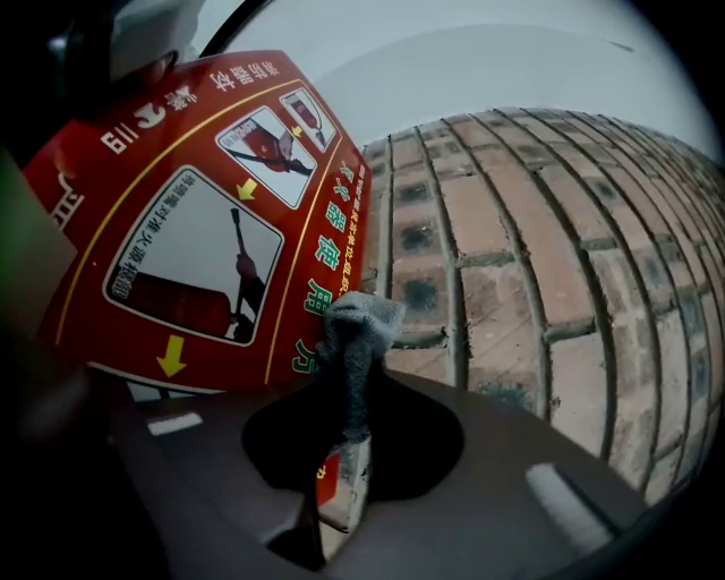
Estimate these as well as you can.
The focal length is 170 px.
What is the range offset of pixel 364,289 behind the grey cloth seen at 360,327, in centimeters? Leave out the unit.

6.0

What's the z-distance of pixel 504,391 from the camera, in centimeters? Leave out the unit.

8.1

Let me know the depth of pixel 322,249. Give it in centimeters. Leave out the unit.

11.5

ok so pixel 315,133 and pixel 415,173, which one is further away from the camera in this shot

pixel 415,173

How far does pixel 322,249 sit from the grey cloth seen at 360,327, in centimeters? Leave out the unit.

5.9

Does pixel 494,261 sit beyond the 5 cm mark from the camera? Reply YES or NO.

YES

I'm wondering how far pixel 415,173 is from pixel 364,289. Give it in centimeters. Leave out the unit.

18.1

